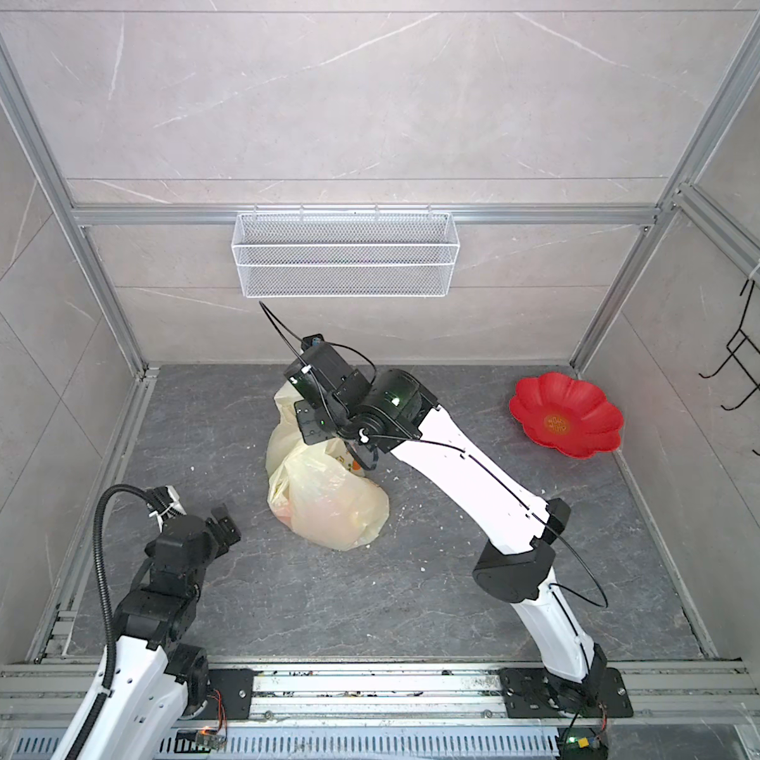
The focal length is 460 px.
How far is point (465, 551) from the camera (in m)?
0.91
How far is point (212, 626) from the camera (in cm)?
82.1
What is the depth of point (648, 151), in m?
0.86
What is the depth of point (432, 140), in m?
0.83
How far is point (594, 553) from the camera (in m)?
0.92
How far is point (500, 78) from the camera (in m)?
0.76
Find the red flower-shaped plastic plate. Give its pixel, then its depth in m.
(570, 416), 1.123 m
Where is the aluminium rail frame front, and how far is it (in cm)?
(693, 710), 74.3 cm
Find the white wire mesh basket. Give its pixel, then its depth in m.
(416, 259), 0.898 m
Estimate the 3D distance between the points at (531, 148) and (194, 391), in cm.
90.4
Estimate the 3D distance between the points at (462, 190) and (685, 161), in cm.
40.2
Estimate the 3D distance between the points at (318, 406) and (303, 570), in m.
0.47
